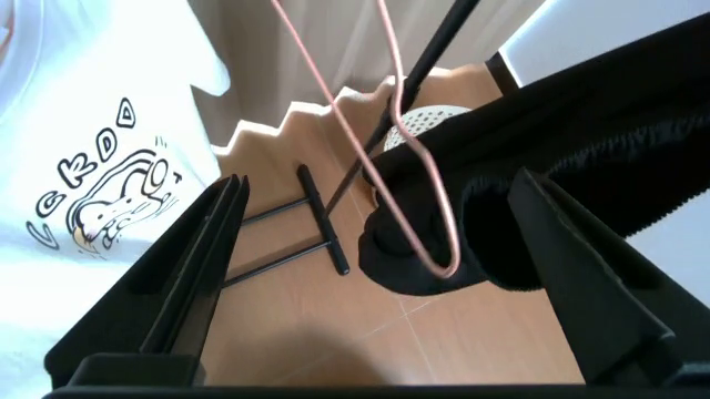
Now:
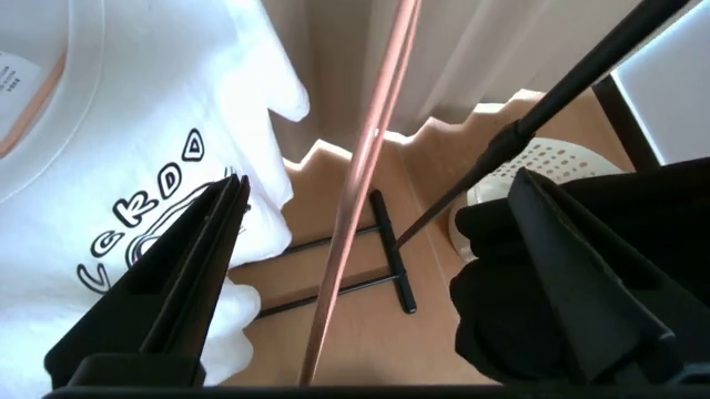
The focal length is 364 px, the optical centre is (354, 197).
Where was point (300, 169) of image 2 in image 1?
[227, 150]
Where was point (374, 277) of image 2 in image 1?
[308, 245]
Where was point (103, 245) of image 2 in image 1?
[47, 206]
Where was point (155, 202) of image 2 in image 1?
[95, 164]
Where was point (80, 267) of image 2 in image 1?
[28, 223]
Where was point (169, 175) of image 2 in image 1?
[105, 139]
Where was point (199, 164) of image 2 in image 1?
[131, 131]
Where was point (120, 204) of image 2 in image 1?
[63, 164]
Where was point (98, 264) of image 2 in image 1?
[43, 223]
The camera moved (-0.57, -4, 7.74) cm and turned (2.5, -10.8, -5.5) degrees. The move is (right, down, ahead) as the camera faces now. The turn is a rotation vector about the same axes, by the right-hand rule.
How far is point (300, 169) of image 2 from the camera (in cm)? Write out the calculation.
Same point in image 1: (227, 150)
Lens distortion: small
Corrected for the turn = (227, 150) rotated by (-2.5, 10.8, 5.5) degrees = (304, 160)
Disparity in y = 160 - 169 = -9 px, too small to triangulate
Estimated depth ≈ 124.8 cm
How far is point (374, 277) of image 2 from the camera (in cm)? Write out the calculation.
Same point in image 1: (308, 245)
Lens distortion: small
Corrected for the turn = (308, 245) rotated by (-2.5, 10.8, 5.5) degrees = (372, 260)
Disparity in y = 260 - 277 = -17 px
Pixels from centre = 260 - 197 = 63 px
Depth = (focal length · move down - pixels from centre · move ahead) / disparity = (364 · (-4) - 63 · 7.74) / (-17) = (-1456 - 487.62) / (-17) = -1943.62 / (-17) = 114.3 cm
